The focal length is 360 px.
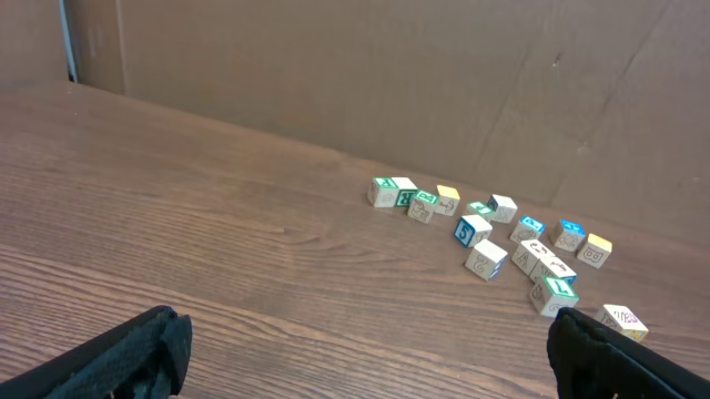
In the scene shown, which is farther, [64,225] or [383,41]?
[383,41]

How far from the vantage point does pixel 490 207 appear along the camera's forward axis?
19.48 inches

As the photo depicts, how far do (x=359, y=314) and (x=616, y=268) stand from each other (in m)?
0.40

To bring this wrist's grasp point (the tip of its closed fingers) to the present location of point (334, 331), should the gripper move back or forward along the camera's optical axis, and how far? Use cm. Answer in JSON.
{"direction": "forward", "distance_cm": 20.3}

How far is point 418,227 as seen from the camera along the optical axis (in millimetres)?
467

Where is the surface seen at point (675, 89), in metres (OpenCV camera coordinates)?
(0.465, -0.163, 0.521)

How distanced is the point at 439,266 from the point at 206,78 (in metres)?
0.50

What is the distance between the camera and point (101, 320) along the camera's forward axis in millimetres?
259

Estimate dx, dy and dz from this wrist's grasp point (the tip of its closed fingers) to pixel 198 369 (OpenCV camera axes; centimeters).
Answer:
(-10.8, 8.3, 15.1)

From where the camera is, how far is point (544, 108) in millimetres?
555

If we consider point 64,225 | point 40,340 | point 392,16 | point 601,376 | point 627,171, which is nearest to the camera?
point 601,376

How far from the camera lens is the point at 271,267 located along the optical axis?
1.132 ft

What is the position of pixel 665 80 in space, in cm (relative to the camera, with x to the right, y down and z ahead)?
(44.7, -17.4, 51.7)

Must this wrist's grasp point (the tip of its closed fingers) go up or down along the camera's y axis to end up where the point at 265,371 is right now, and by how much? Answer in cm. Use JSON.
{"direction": "down", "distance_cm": 8.9}

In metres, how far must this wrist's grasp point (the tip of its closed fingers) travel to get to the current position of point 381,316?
0.24

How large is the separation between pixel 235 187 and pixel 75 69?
48.5 centimetres

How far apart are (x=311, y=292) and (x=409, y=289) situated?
0.10 m

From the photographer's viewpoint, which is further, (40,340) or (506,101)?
(506,101)

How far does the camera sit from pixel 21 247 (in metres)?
0.30

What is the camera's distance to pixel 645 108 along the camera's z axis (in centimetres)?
53.8

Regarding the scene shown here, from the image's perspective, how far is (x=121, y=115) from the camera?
1.802 ft

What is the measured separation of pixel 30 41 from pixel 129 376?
0.74m

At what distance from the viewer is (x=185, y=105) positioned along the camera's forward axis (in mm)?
653

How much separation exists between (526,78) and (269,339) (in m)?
0.51

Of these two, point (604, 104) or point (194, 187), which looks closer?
point (194, 187)

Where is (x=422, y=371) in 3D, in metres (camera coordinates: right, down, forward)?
(0.052, 0.137, 0.286)

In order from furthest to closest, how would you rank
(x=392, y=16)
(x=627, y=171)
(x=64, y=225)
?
(x=627, y=171) > (x=392, y=16) > (x=64, y=225)
